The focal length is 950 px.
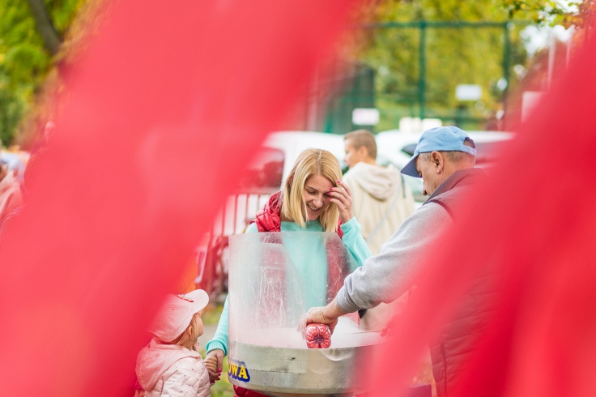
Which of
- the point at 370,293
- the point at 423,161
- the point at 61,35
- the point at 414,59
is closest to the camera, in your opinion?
the point at 370,293

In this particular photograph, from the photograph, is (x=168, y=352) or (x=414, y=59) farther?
(x=414, y=59)

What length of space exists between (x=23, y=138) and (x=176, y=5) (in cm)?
35

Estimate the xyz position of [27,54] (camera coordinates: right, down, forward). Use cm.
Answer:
(-404, -214, 1426)

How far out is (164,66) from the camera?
1.66 ft

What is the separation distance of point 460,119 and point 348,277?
65.3ft

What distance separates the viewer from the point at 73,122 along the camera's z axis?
49 cm

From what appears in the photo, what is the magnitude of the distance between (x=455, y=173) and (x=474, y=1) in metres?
17.9

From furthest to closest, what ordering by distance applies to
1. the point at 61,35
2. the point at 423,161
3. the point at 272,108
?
1. the point at 61,35
2. the point at 423,161
3. the point at 272,108

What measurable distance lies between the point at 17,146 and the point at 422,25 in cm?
1679

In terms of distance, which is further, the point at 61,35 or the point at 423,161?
the point at 61,35

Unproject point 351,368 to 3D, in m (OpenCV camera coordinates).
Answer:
(0.16, 0.52, 2.92)

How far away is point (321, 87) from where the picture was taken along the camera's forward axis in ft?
1.64

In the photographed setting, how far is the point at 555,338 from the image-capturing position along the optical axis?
23.1 inches

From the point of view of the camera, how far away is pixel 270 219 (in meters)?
3.91

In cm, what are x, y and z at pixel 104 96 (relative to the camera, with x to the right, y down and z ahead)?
(-10, -5, 49)

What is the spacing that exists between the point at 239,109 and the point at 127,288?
12 centimetres

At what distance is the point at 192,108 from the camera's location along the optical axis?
1.69 feet

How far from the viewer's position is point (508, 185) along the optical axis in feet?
1.92

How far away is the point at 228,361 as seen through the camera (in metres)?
3.33

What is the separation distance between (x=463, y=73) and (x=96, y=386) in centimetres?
2712

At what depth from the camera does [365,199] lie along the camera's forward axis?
7.44m

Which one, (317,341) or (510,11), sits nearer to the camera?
(317,341)
